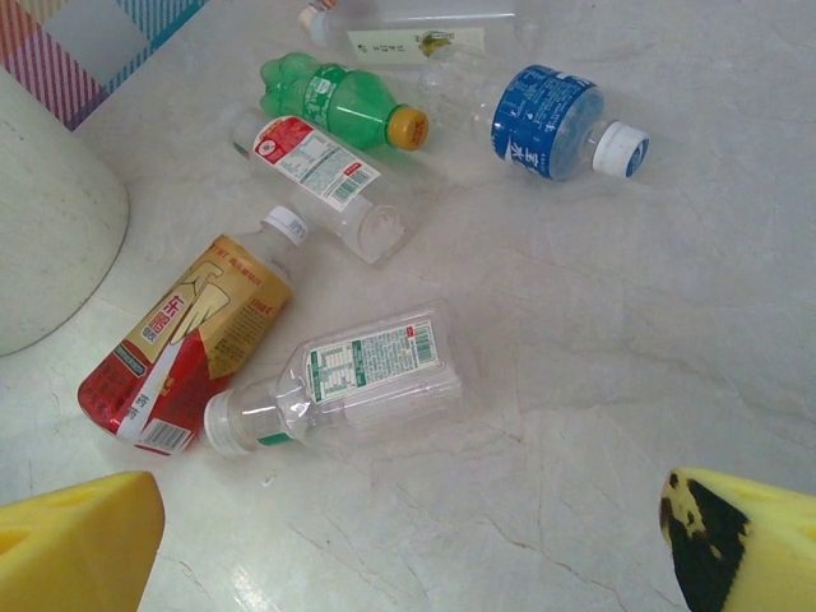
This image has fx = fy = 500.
(1) Which direction word would guide someone correctly about where the blue-labelled bottle at <542, 120> is relative to the barcode label at <162, 436>, right or left?
Solution: right
(2) If the picture were rotated 270 degrees clockwise, would the barcode label at <162, 436> appear above or below the green bottle at <349, 102>?
Solution: below
(3) If the photo were rotated 360 degrees, which side would the blue-labelled bottle at <542, 120> end up on, right or left?
Solution: right
